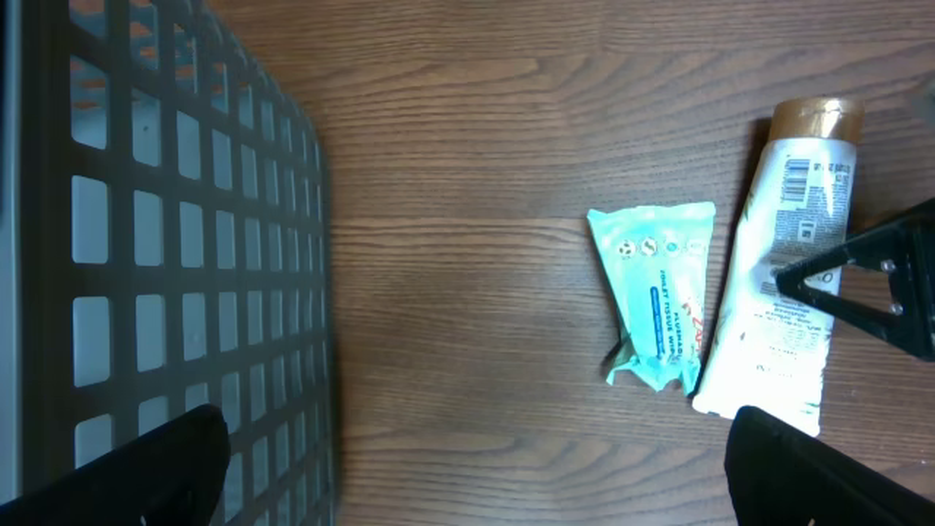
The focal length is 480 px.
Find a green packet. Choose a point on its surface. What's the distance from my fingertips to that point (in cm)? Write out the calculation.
Where the fingertips would meet: pixel (464, 432), depth ≈ 9.5 cm
Green packet: pixel (650, 238), depth ≈ 32.4 cm
Ahead = object depth - fingertip depth = 32.4 - 9.5 = 22.9 cm
Right of the fingertips ≈ 12.5 cm
Down from the fingertips ≈ -5.2 cm
Total distance = sqrt(ahead^2 + right^2 + down^2) = sqrt(22.9^2 + 12.5^2 + (-5.2)^2) = 26.6 cm
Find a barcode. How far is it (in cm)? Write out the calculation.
Pixel: (796, 165)
Edge pixels: (792, 200), (798, 160)
Apparent size = sqrt((798 - 792)^2 + (200 - 160)^2) = 40 px
Physical size ≈ 2.5 cm
Distance from the camera = focal length * physical size / apparent size = 480 * 2.5 / 40 = 30.0 cm
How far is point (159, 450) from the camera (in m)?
0.07
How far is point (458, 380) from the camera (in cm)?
36.1
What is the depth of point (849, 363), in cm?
32.0
